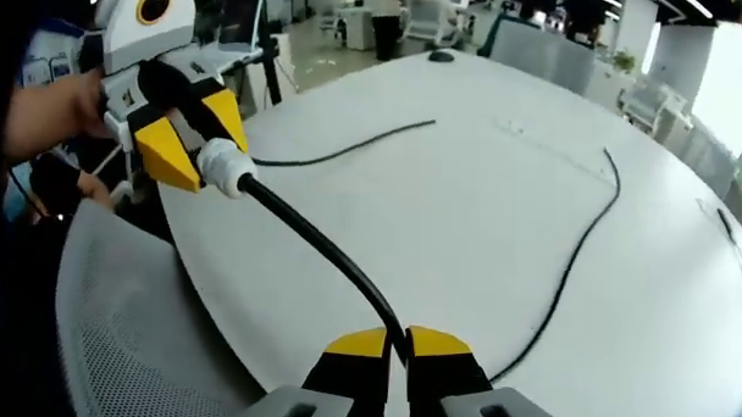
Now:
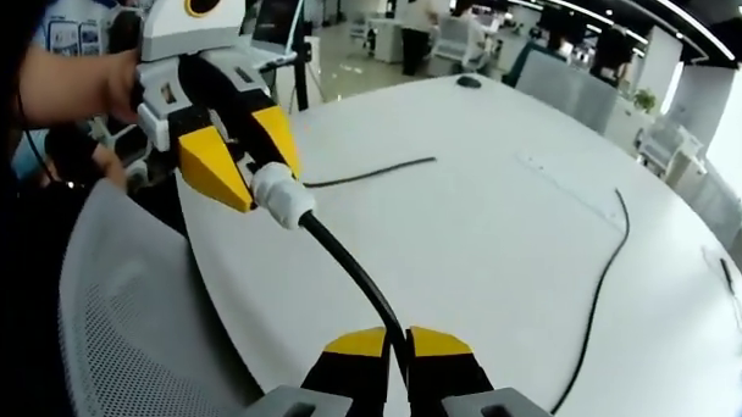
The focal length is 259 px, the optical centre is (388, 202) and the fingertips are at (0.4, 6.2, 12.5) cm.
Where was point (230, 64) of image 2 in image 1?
[185, 61]
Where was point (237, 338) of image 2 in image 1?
[233, 339]
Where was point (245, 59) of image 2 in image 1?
[200, 54]
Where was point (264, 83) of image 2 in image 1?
[219, 72]
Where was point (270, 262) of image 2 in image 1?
[255, 257]
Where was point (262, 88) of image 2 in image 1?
[215, 76]
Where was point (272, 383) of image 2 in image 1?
[272, 381]
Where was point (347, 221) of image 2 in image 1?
[323, 201]
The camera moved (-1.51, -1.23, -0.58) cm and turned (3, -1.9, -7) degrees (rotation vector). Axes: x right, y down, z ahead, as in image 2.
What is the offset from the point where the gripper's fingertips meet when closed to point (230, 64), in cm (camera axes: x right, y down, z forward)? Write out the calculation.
Same point in image 1: (185, 61)
Lens distortion: too large to triangulate
Depth by eye: about 13.2 cm
Right of the camera: about -10.8 cm
Down from the camera: about -9.4 cm
From the fingertips = (right, down, depth) - fingertips = (-10.8, -9.4, 13.2) - (0.4, 6.2, 12.5) = (-11.2, -15.6, 0.7) cm
Between the fingers? no
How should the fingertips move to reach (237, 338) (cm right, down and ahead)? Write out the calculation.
Same point in image 1: (233, 339)
Lens distortion: too large to triangulate
Depth by eye: about 20.8 cm
Right of the camera: about -15.8 cm
Down from the camera: about 14.1 cm
From the fingertips = (right, down, depth) - fingertips = (-15.8, 14.1, 20.8) - (0.4, 6.2, 12.5) = (-16.2, 7.9, 8.3) cm
Between the fingers? no
